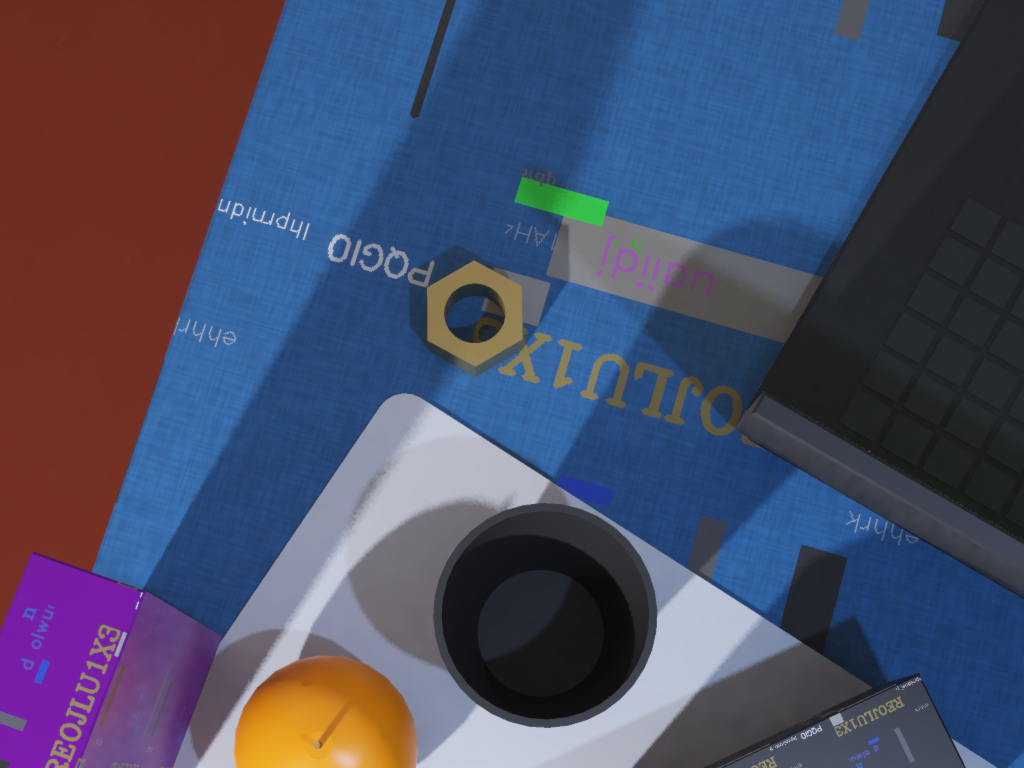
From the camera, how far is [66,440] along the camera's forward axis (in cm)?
160.2

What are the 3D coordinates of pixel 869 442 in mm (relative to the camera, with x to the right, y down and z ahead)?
(145, 24, 798)

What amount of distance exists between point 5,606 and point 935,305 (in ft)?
3.222

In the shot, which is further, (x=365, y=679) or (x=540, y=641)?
(x=540, y=641)

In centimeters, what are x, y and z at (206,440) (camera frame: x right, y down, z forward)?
(-12.5, 2.3, 80.8)

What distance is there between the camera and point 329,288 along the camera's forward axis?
0.822 m

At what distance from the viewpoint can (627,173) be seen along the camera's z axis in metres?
0.833

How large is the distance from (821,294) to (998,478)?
4.06 inches

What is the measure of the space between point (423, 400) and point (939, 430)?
0.211 metres

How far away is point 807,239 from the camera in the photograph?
82.8 centimetres

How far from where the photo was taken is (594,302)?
2.695 ft

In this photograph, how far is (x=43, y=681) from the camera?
612mm

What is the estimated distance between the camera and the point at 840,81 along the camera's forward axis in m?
0.842

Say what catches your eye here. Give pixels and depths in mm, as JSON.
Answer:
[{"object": "cup", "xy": [545, 615], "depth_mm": 789}]

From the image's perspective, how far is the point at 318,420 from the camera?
810mm

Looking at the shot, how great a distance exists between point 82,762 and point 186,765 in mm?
172

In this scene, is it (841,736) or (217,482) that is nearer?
(841,736)

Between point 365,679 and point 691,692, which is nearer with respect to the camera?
point 365,679
